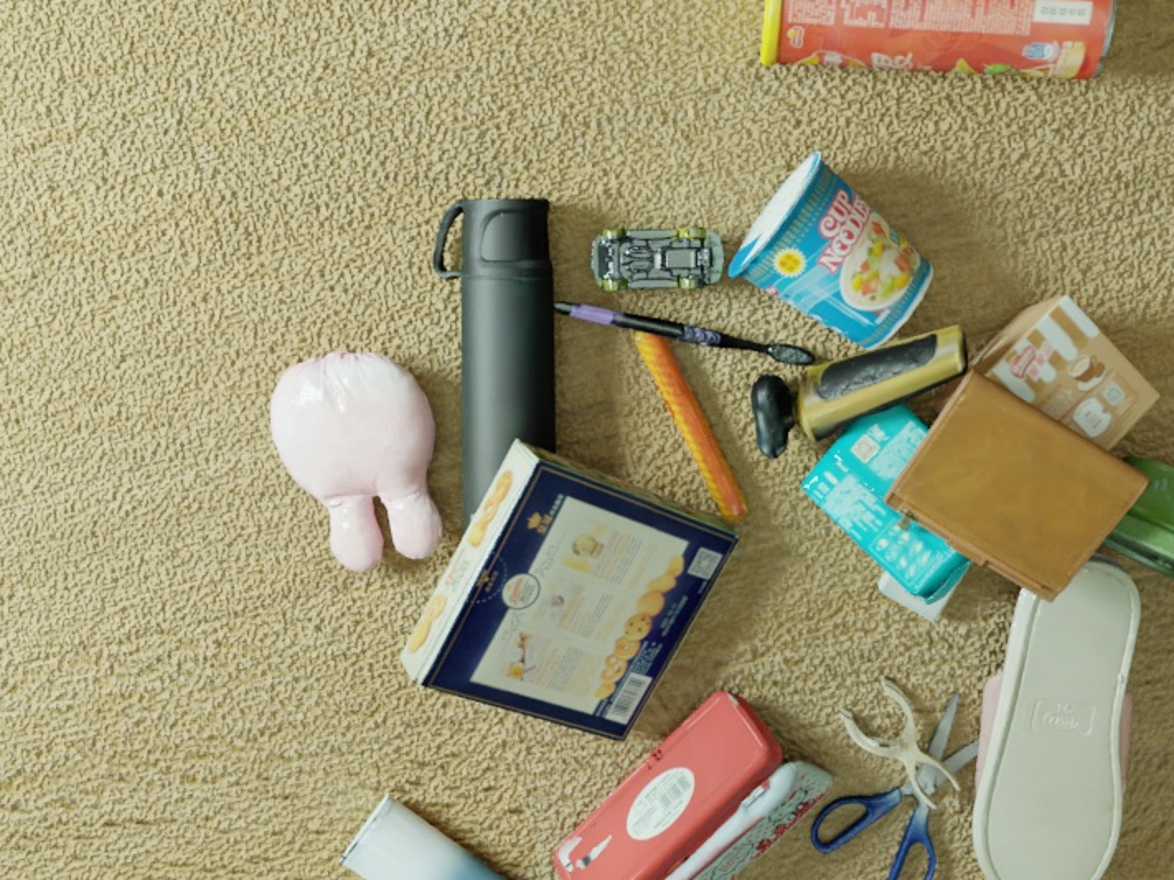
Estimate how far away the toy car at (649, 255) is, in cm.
104.2
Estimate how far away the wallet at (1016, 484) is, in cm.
96.7
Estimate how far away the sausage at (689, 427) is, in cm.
107.5
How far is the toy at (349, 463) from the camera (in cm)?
109.1
